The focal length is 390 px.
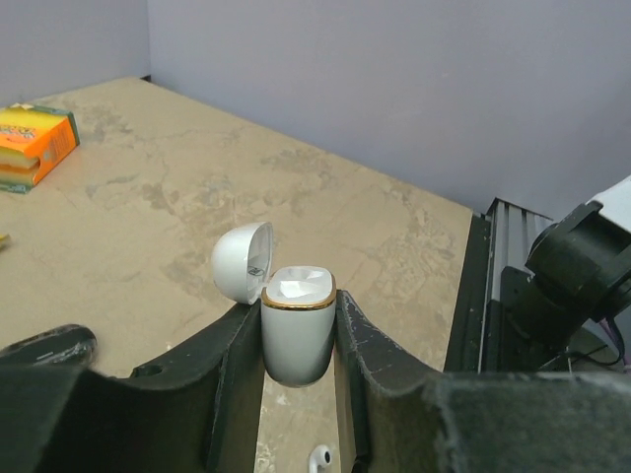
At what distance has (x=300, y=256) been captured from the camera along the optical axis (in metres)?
0.452

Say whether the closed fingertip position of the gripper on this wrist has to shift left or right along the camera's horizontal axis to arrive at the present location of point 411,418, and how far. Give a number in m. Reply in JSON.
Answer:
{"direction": "right", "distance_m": 0.017}

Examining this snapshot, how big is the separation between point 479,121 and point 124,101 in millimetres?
600

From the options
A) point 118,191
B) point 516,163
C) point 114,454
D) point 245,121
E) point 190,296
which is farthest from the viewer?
point 245,121

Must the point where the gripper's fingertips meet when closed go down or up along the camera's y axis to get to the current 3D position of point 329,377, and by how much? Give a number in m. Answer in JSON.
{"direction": "down", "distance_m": 0.098}

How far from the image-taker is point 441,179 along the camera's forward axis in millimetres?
677

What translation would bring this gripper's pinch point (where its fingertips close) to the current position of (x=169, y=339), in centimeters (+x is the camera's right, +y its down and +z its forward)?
(-12.5, 6.3, 18.5)

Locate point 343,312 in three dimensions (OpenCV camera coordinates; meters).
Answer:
(0.007, 0.022, 0.118)

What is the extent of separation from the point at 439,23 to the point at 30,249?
591mm

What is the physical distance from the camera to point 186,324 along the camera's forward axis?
34.9 centimetres

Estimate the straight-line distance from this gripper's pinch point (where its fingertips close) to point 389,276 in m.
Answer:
0.325

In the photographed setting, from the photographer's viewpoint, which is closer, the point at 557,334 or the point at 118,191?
the point at 557,334

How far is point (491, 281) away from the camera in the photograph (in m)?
0.492

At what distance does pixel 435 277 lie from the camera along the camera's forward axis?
476 millimetres

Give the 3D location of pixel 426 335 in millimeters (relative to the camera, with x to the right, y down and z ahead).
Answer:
(109, 100, 400)

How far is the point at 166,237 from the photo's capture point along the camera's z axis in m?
0.429

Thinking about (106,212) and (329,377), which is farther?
(106,212)

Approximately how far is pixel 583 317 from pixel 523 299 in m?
0.058

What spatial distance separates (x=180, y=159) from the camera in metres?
0.560

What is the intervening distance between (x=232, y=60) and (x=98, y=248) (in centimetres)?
47.8

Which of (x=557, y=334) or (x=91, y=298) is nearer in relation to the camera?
(x=91, y=298)

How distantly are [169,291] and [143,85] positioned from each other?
1.772 ft

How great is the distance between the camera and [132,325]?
336 millimetres

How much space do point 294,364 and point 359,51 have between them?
618 millimetres

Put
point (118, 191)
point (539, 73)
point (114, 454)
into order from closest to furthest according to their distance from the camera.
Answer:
point (114, 454), point (118, 191), point (539, 73)

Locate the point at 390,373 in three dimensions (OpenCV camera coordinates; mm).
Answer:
(13, 26, 74)

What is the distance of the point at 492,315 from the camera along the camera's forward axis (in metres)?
0.440
